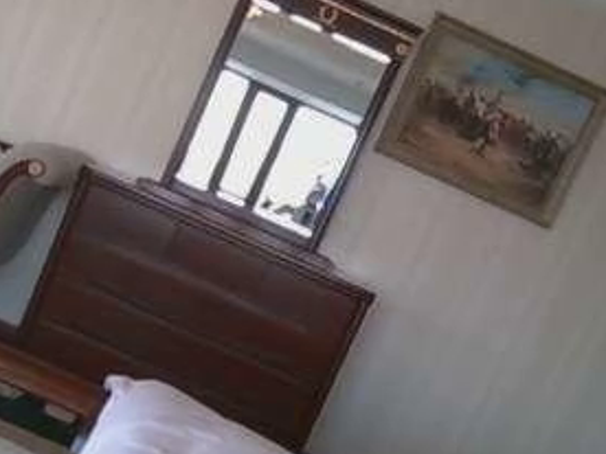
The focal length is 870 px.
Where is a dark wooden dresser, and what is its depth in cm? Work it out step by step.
Pixel: (154, 288)
Edges: (51, 255), (340, 367)
Size in the image = √((340 - 51)² + (367 - 255)²) = 310 px
Real size ≈ 112.5 cm
Depth = focal length × real size / size in the image = 870 × 112.5 / 310 = 315.7 cm
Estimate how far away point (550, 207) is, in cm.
355.8
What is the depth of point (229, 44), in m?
3.414
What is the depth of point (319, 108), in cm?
347.2
